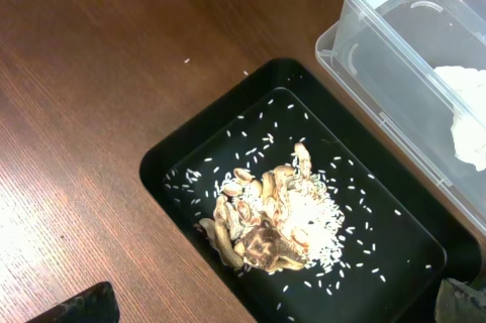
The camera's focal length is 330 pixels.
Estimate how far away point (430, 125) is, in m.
0.31
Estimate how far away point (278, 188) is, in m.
0.32
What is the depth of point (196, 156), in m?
0.33
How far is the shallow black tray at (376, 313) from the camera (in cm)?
31.1
